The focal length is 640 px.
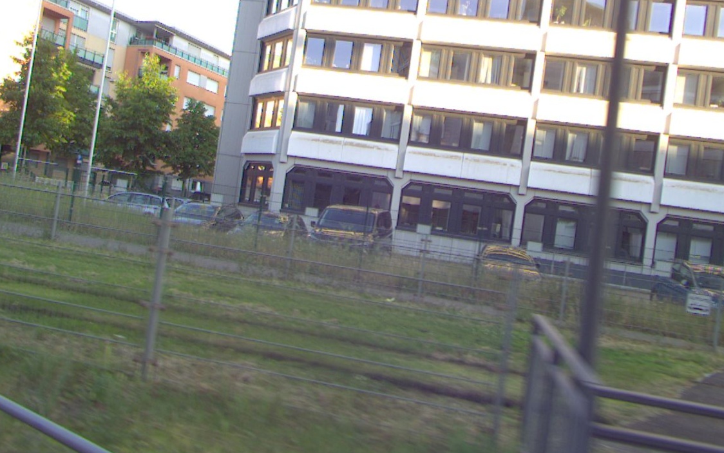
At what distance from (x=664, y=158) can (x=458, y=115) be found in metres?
9.66

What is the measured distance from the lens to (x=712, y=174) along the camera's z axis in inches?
1220

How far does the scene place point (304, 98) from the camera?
32.6 metres

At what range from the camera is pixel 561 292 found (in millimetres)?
13724

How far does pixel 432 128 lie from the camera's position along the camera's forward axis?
103 ft

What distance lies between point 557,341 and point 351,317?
3263mm

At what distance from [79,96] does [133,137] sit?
1736cm

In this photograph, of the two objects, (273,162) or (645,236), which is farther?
(273,162)

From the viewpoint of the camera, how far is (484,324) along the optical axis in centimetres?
1056

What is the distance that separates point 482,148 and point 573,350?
900 inches

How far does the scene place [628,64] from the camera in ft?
10.1

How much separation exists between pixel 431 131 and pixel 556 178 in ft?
20.9

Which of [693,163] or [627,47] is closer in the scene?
[627,47]

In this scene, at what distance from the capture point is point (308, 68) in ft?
106

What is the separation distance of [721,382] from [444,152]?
23154 mm

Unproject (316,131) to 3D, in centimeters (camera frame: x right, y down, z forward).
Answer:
(-233, -471, 3245)

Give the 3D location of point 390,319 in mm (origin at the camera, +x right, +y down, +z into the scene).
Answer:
(413, 1319, 9426)

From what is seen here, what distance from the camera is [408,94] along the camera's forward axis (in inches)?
1235

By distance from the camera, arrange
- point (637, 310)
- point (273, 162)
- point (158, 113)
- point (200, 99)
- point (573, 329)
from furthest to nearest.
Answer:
point (200, 99) > point (158, 113) > point (273, 162) > point (637, 310) > point (573, 329)

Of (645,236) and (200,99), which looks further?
(200,99)

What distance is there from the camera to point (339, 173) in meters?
32.2

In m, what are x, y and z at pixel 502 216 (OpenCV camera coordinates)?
(7.69, -0.56, 34.96)

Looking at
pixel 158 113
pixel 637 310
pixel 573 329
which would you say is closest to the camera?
pixel 573 329
